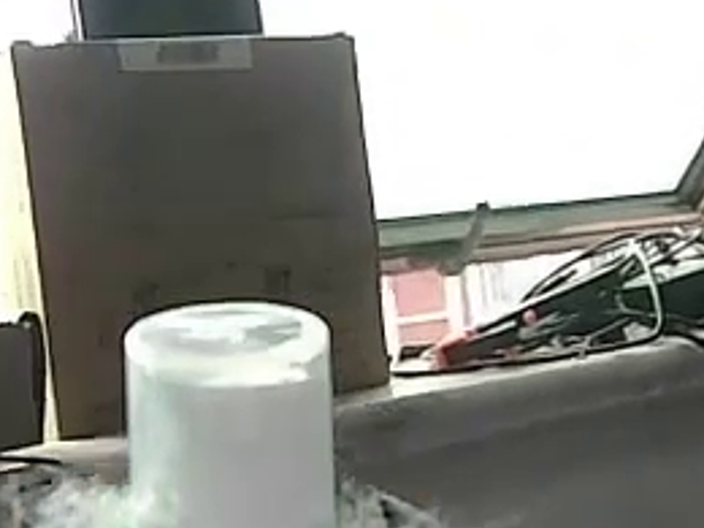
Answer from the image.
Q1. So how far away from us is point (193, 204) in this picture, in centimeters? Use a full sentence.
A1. Point (193, 204) has a depth from the camera of 60.1 cm.

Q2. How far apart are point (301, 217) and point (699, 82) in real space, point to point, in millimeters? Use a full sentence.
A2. Point (699, 82) lies at a distance from point (301, 217) of about 1047 mm.

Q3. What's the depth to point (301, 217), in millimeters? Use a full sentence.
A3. Looking through the camera, point (301, 217) is about 637 mm away.

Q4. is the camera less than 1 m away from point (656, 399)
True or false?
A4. true

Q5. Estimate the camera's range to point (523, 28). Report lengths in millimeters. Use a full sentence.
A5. Point (523, 28) sits 1349 mm from the camera.

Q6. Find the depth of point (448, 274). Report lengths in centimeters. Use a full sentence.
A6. The z-distance from the camera to point (448, 274) is 141.5 cm.

